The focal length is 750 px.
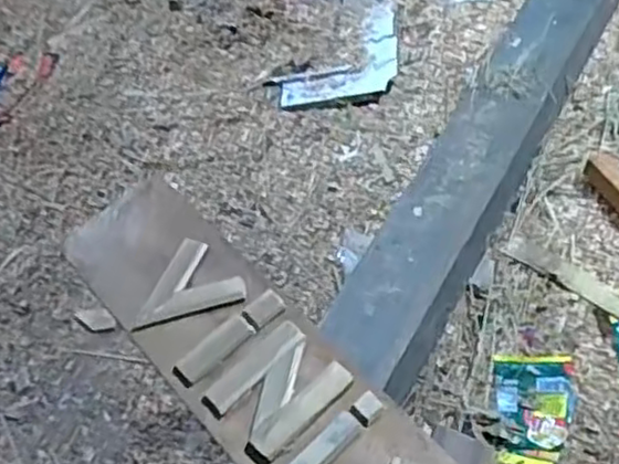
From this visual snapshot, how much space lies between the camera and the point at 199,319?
0.480 m

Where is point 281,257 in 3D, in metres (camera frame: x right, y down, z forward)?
(-0.034, 0.034, 1.020)

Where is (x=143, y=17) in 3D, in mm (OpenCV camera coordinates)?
(-285, -378, 1383)

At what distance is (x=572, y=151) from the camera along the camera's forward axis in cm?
98.9

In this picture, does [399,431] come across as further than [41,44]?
No

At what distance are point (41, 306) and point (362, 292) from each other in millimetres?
434

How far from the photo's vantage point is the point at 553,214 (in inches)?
37.13

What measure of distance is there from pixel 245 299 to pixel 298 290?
505 millimetres

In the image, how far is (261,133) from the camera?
3.805 ft

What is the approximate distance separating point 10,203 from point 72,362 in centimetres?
29.2

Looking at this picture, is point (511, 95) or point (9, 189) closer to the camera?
point (511, 95)

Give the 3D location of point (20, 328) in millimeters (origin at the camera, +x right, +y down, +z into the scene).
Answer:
(-358, 122, 1023)

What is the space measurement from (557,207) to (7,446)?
72.0 cm

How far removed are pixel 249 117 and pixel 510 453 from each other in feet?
2.108

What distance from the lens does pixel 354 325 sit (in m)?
0.845

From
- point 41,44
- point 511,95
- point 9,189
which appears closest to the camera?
point 511,95

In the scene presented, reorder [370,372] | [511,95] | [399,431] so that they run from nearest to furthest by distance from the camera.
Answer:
[399,431] → [370,372] → [511,95]

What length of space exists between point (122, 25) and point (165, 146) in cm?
33.1

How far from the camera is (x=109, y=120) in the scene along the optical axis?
48.09 inches

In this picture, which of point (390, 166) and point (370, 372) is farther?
point (390, 166)

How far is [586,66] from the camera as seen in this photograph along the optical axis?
3.559ft

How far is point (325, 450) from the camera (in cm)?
40.7

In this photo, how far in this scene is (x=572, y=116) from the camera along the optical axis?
1.028 meters
